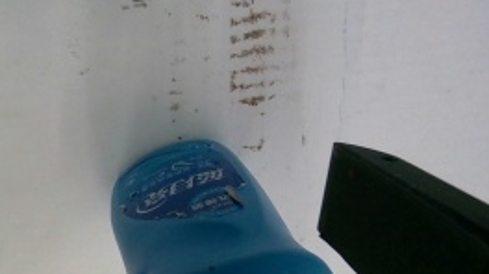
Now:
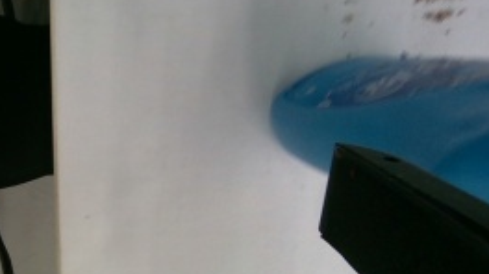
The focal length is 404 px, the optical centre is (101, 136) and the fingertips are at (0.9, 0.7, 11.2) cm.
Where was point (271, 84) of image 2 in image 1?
[113, 165]
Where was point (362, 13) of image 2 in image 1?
[186, 102]
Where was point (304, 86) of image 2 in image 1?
[131, 174]
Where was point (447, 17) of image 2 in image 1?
[260, 101]
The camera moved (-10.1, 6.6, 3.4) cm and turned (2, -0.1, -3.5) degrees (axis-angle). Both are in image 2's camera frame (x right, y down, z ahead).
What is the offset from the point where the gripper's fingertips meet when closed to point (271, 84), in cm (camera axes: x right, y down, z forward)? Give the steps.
Match in image 1: (113, 165)
Lens distortion: small
Corrected for the turn = (113, 165) rotated by (-2, 0.1, 3.5) degrees = (112, 180)
Disparity in x = 112 - 271 = -159 px
Pixels from centre = 112 - 101 = 11 px
Depth = (focal length * move right - pixels from centre * move ahead) / disparity = (404 * (-10.1) - 11 * 3.4) / (-159) = (-4080.4 - 37.4) / (-159) = -4117.8 / (-159) = 25.9 cm
Right of the camera = (x - centre x) * depth / focal length = (271 - 101) * 25.9 / 404 = 10.9 cm
Down from the camera = (y - centre y) * depth / focal length = (84 - 136) * 25.9 / 404 = -3.3 cm
Offset = (right, down, depth) - fingertips = (10.9, -3.3, 25.9) - (0.9, 0.7, 11.2) = (10.0, -4.0, 14.7) cm
Between the fingers? no
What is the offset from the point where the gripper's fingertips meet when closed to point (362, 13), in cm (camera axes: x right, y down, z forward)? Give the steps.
Match in image 1: (186, 102)
Lens distortion: small
Corrected for the turn = (186, 102) rotated by (-2, 0.1, 3.5) degrees = (188, 121)
Disparity in x = 188 - 362 = -174 px
Pixels from centre = 188 - 101 = 87 px
Depth = (focal length * move right - pixels from centre * move ahead) / disparity = (404 * (-10.1) - 87 * 3.4) / (-174) = (-4080.4 - 295.8) / (-174) = -4376.2 / (-174) = 25.2 cm
Right of the camera ≈ 16.5 cm
Down from the camera ≈ -7.7 cm
Offset = (right, down, depth) - fingertips = (16.5, -7.7, 25.2) - (0.9, 0.7, 11.2) = (15.6, -8.4, 14.0) cm
Between the fingers? no
